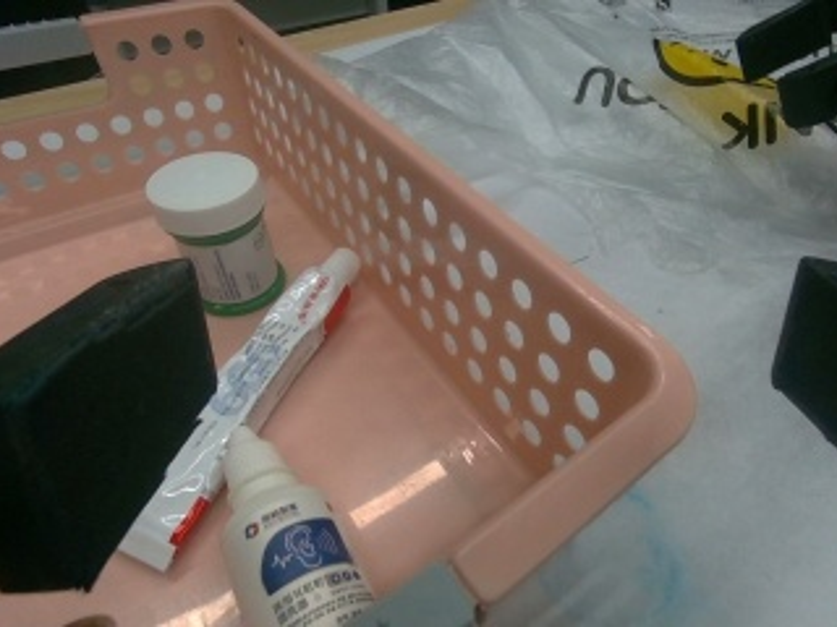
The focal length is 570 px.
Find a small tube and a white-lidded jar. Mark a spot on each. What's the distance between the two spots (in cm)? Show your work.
Small tube: at (260, 372), depth: about 19.7 cm
White-lidded jar: at (205, 189), depth: about 20.7 cm
Gap in the image plane: about 7.0 cm
Depth gap = 20.7 - 19.7 = 1.0 cm
Straight-line distance = sqrt(gap in the image plane^2 + depth gap^2) = sqrt(7.0^2 + 1.0^2) = 7.1 cm
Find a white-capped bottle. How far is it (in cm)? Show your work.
Position in the image: (296, 581)
Edge pixels: (225, 558), (325, 507)
Size in pixels = sqrt((325 - 225)^2 + (558 - 507)^2) = 112 px
True size: about 2.9 cm
Distance = focal length * true size / size in pixels = 570 * 2.9 / 112 = 14.8 cm
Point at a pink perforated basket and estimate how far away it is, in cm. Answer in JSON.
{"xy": [490, 398], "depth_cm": 19.2}
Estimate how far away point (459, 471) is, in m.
0.191
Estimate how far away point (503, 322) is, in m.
0.168
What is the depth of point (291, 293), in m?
0.222
